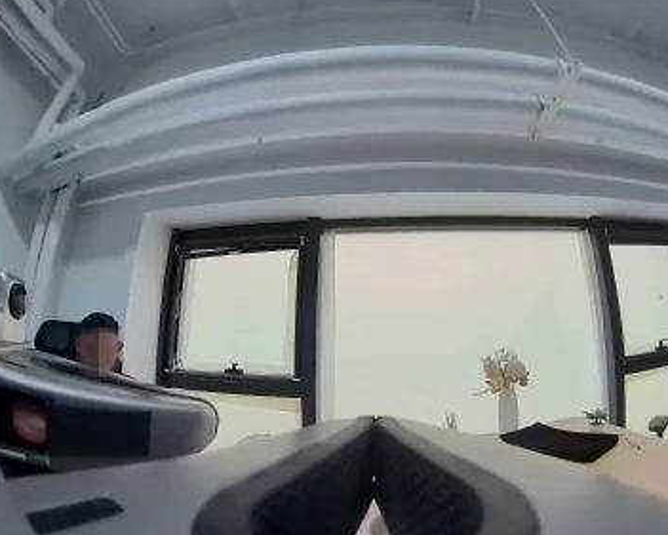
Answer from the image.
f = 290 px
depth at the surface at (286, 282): 5.3 ft
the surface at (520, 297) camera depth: 4.5 ft
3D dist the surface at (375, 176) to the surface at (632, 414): 6.7 ft
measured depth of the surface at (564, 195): 3.7 ft
